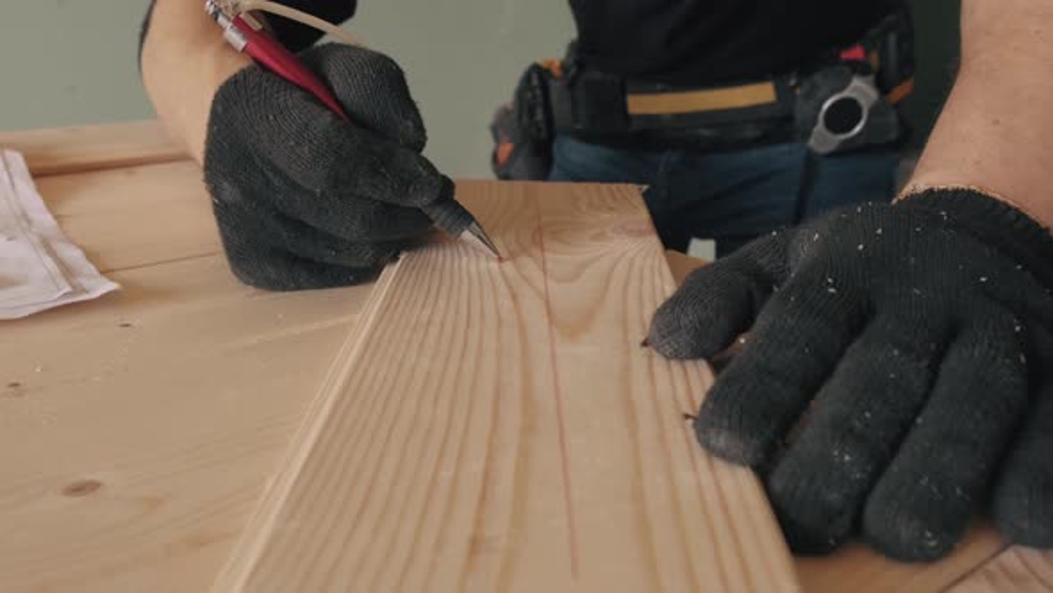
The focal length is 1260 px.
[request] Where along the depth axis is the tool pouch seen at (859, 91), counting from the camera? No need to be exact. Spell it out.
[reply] One hundred eighteen centimetres.
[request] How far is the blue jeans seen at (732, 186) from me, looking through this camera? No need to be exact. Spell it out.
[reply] One hundred twenty-four centimetres.
